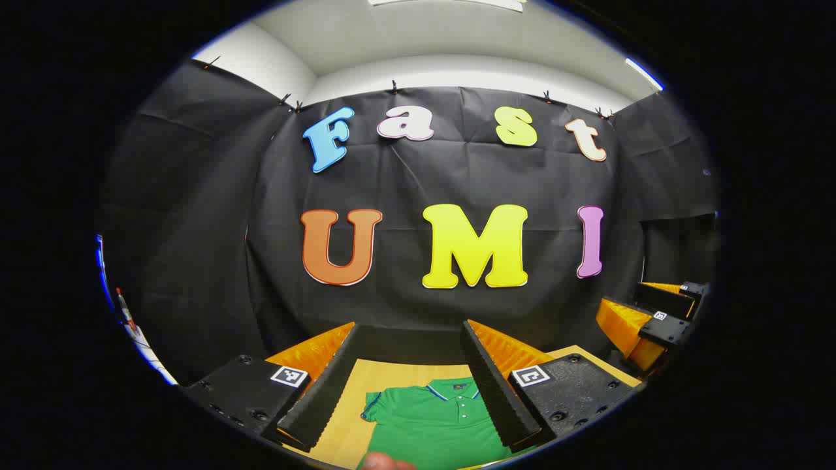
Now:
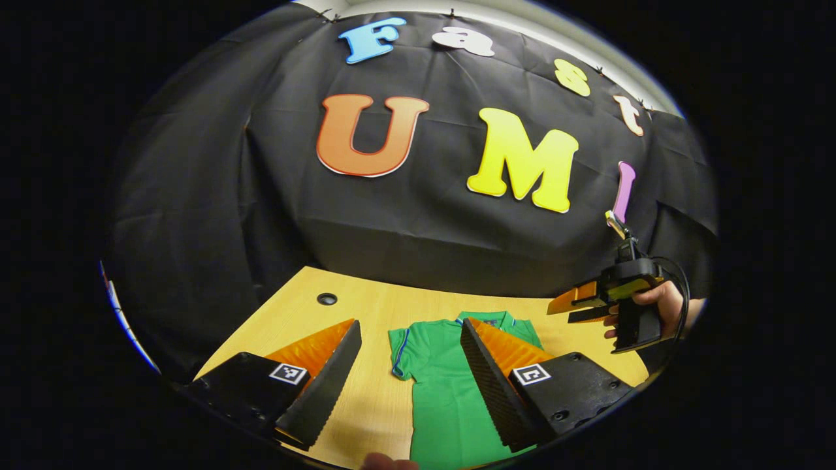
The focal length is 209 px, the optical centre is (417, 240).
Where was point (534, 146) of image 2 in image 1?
[479, 232]
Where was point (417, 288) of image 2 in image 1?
[399, 368]
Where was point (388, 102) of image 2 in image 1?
[349, 216]
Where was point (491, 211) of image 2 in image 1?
[448, 301]
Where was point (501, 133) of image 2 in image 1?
[445, 230]
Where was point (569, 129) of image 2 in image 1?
[515, 197]
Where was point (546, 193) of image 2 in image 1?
[500, 273]
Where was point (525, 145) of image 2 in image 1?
[470, 235]
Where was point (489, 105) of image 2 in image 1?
[431, 202]
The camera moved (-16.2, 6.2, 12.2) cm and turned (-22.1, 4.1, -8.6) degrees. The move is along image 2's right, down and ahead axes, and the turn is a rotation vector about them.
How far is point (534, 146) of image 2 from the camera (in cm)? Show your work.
Match in image 1: (479, 232)
Lens distortion: too large to triangulate
Depth by eye ~ 46.6 cm
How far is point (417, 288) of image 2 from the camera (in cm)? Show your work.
Match in image 1: (399, 368)
Lens distortion: too large to triangulate
Depth by eye ~ 58.8 cm
